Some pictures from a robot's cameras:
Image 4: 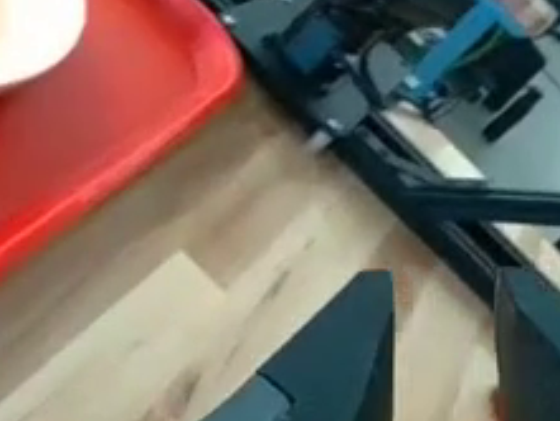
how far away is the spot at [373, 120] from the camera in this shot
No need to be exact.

About 627 mm.

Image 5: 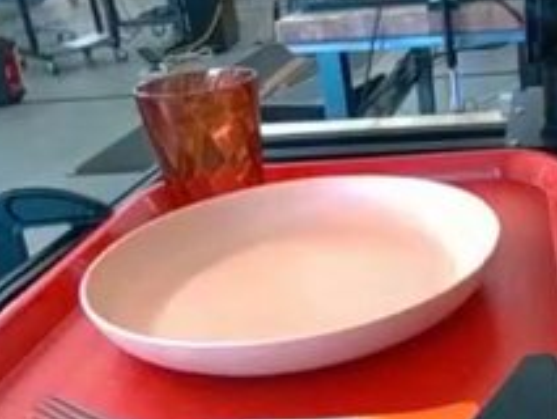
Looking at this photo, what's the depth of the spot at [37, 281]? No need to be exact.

About 591 mm.

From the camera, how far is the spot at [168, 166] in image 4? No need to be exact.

About 485 mm.

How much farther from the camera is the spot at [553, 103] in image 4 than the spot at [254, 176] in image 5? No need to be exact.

2855 mm.

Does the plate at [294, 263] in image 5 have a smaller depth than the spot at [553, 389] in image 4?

No.

